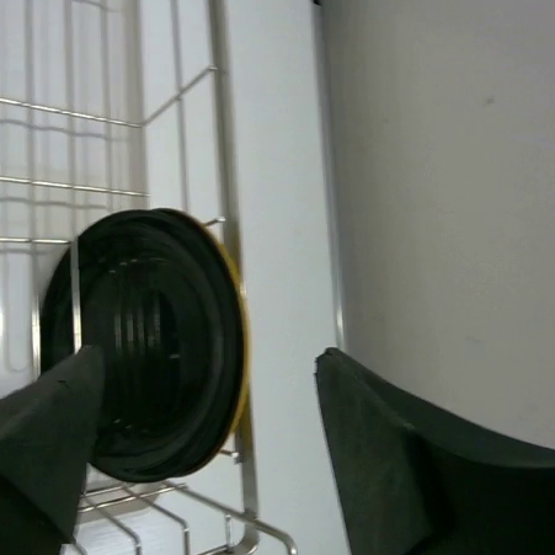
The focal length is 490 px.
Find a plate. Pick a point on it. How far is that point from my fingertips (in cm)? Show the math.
Where the fingertips would meet: at (208, 357), depth ≈ 14.9 cm
Plate: at (161, 347), depth ≈ 28.1 cm
Forward = object depth − fingertip depth = 28.1 − 14.9 = 13.2 cm
Right of the fingertips ≈ -3.0 cm
Down from the fingertips ≈ 1.4 cm
Straight-line distance = √(forward² + right² + down²) = √(13.2² + (-3.0)² + 1.4²) = 13.6 cm
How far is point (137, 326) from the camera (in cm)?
29.4
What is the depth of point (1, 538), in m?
0.074
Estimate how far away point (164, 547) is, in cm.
36.5
